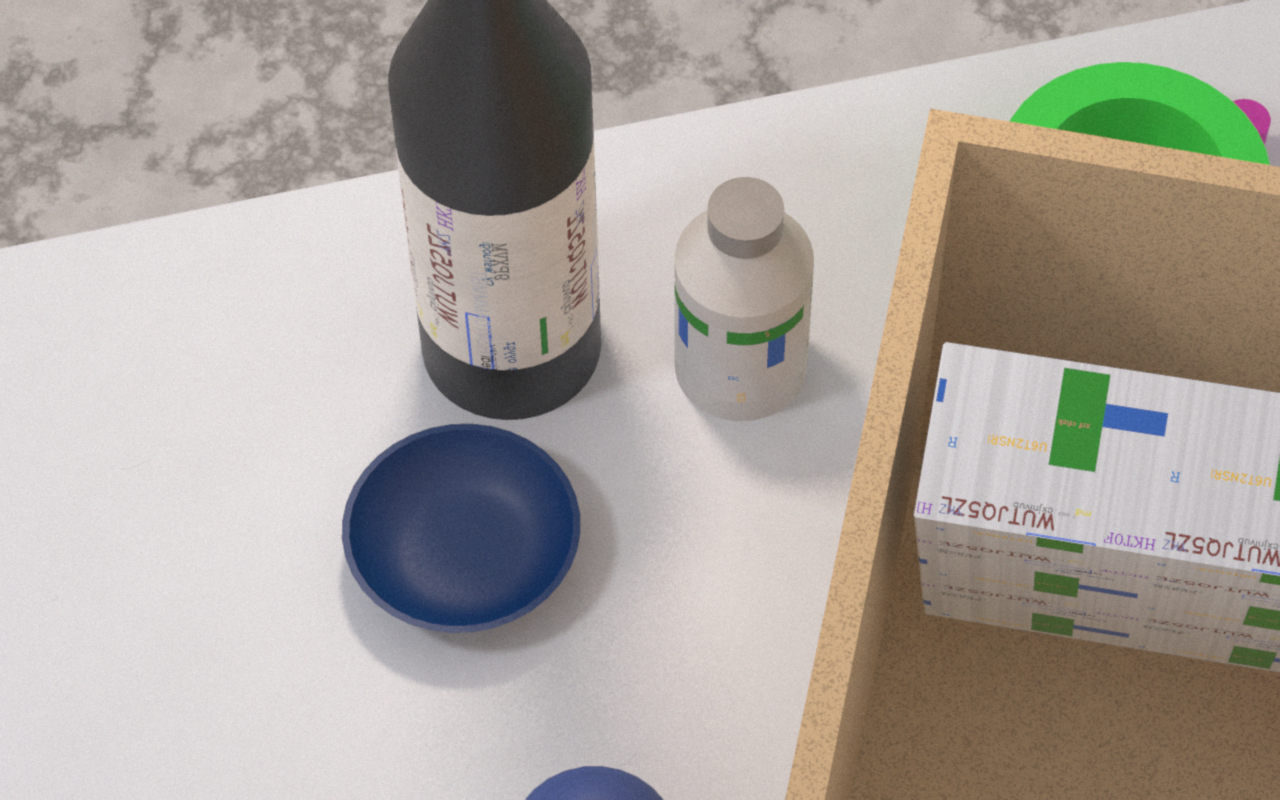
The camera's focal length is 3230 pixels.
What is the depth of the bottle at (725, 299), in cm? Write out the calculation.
Physical size ≈ 5.5 cm
Edges: (674, 299), (811, 299)
Size in the image = 811 − 674 = 137 px
Distance = focal length × physical size / size in the image = 3230 × 5.5 / 137 = 129.7 cm
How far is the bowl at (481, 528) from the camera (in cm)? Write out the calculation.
Physical size ≈ 9.5 cm
Edges: (342, 528), (580, 528)
Size in the image = 580 − 342 = 238 px
Distance = focal length × physical size / size in the image = 3230 × 9.5 / 238 = 128.9 cm
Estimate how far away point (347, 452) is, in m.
1.336
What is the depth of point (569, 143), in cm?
120.0
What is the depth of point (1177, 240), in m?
1.168
